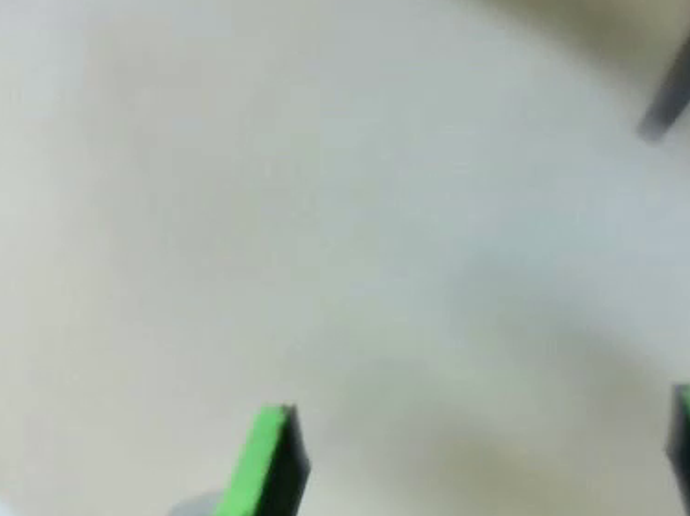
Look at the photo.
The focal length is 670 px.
Given pixel (143, 426) and pixel (639, 393), the farther one from the lens is pixel (143, 426).
The estimated depth of pixel (509, 455) from the camera is 0.271 m.
The depth at pixel (261, 167) is 0.314 m.
Seen from the camera, pixel (394, 243) lies at a depth of 0.292 m.
